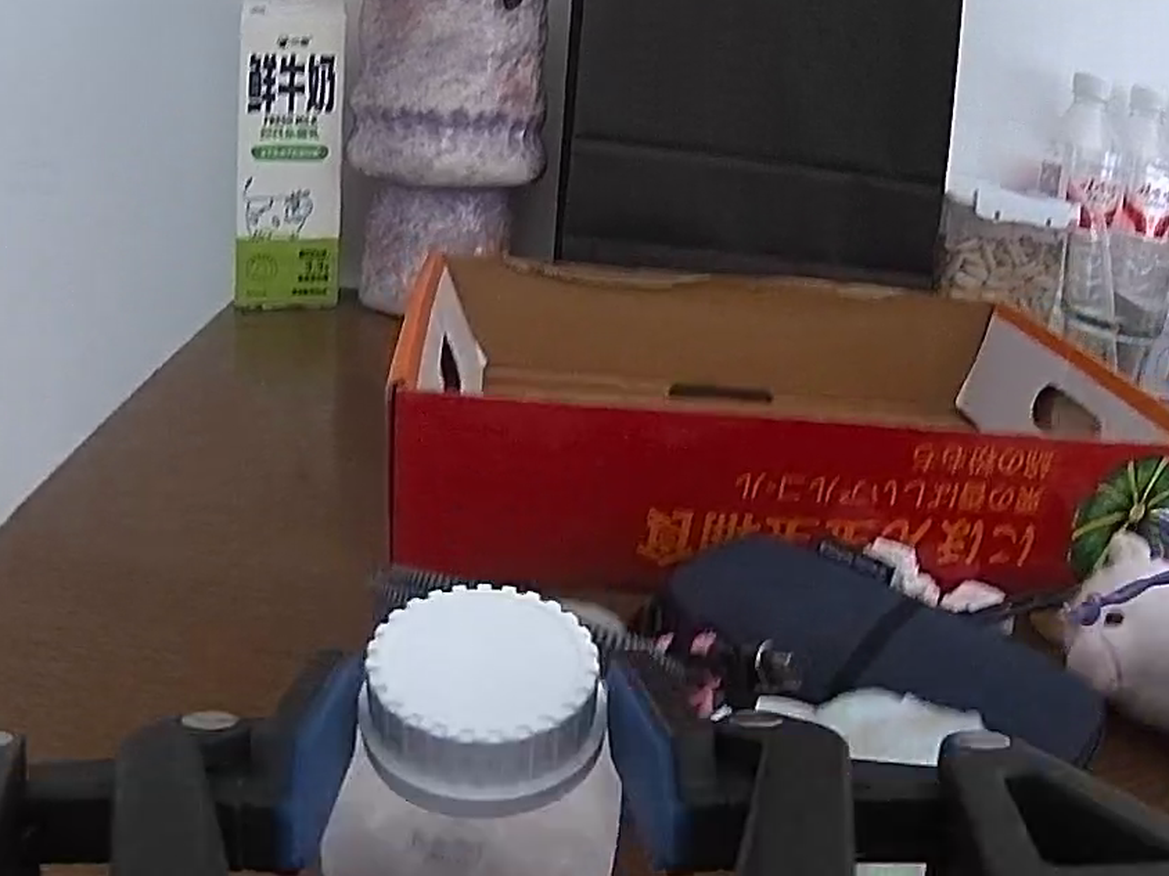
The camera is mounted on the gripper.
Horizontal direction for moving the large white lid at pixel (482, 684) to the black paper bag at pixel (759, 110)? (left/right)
Right
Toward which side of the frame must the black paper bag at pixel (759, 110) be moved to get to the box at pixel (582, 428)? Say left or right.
Left
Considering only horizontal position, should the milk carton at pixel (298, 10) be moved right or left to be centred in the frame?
Right
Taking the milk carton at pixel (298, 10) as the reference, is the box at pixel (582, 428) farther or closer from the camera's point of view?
Closer
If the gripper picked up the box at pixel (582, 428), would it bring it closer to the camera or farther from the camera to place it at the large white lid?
Closer
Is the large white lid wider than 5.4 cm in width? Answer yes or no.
No
